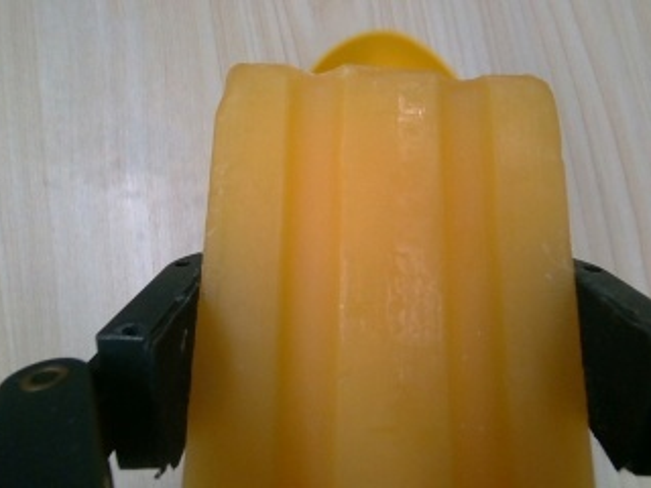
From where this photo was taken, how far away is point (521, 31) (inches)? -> 8.6 inches.
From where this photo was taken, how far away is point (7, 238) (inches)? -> 7.7 inches.
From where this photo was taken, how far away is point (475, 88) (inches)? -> 3.2 inches.
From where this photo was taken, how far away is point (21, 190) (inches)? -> 7.8 inches.
